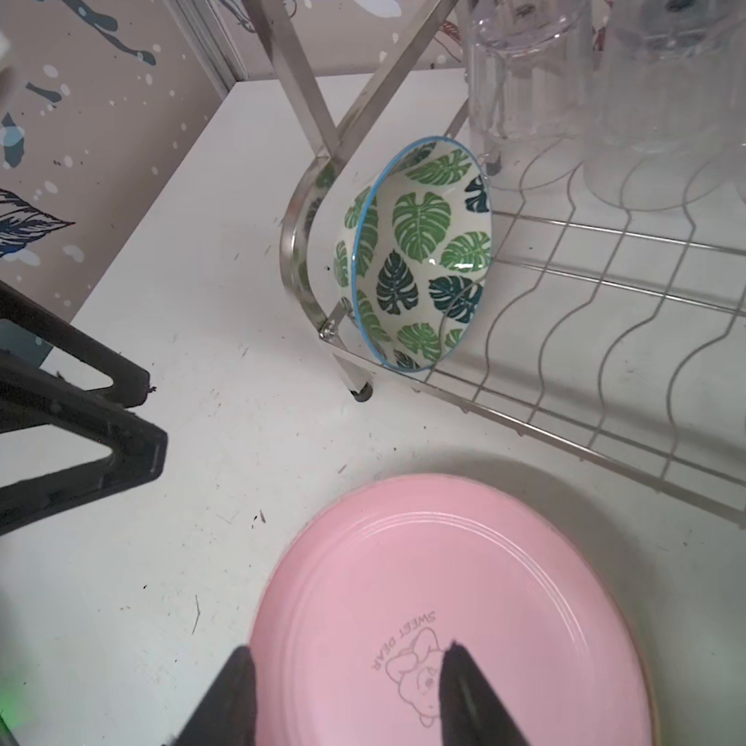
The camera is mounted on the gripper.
The rack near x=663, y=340 is at a depth of 295 millimetres.
The pink plate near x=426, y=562 is at a depth of 271 millimetres.
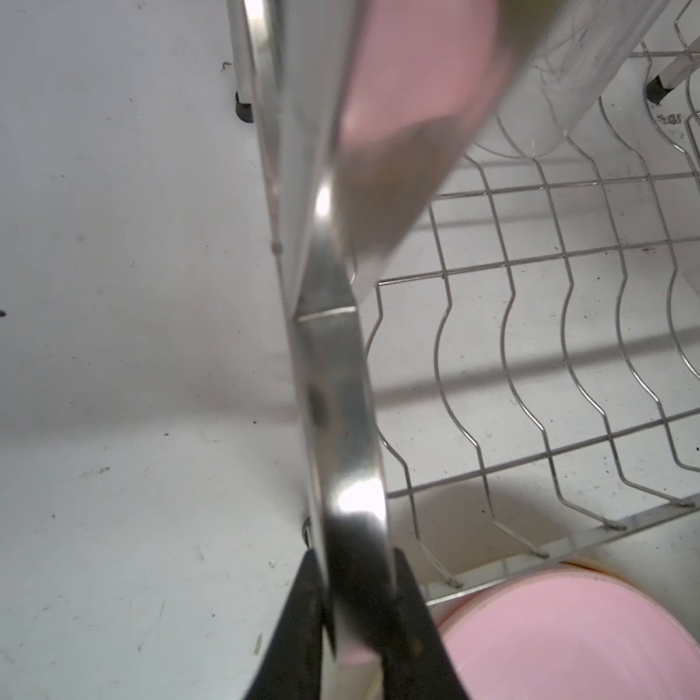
The dish rack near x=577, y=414 is at a depth of 231 millimetres.
